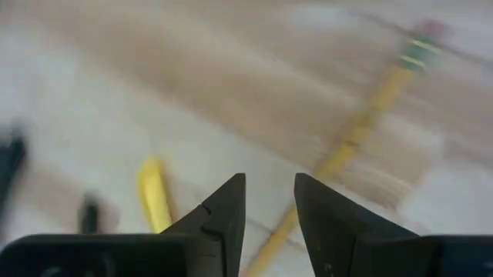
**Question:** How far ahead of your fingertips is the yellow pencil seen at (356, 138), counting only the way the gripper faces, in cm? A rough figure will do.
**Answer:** 2 centimeters

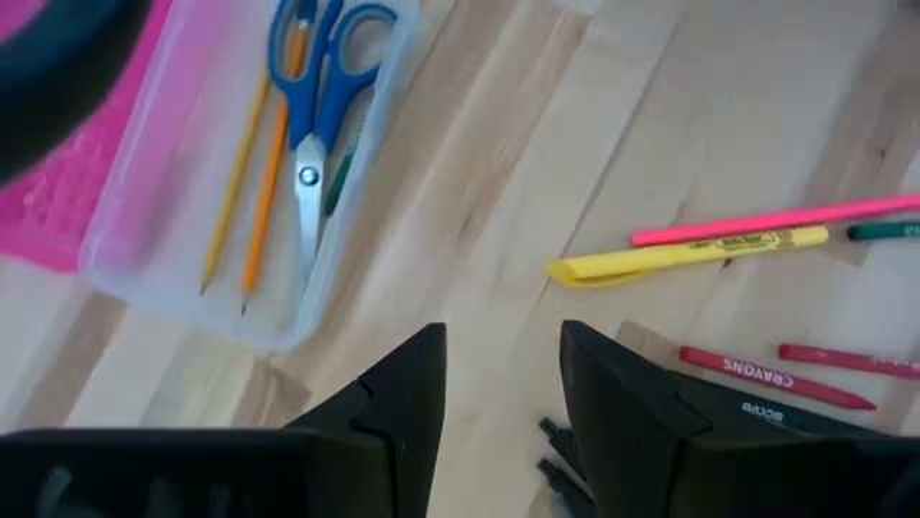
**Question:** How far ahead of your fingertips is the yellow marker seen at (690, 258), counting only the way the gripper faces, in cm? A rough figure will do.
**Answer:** 12 centimeters

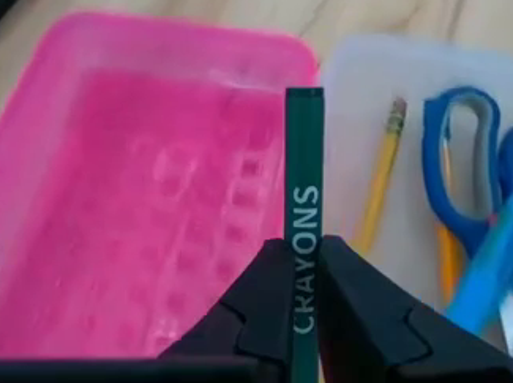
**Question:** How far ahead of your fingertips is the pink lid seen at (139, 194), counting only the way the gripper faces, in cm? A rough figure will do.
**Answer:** 12 centimeters

